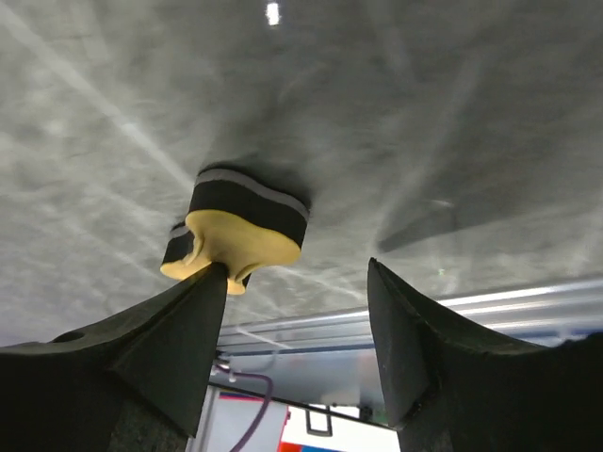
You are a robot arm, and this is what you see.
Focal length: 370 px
shallower of the spot at (142, 234) and the spot at (295, 235): spot at (295, 235)
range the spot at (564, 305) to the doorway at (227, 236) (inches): not found
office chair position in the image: not in this picture
the bone-shaped eraser camera range (inches): 5
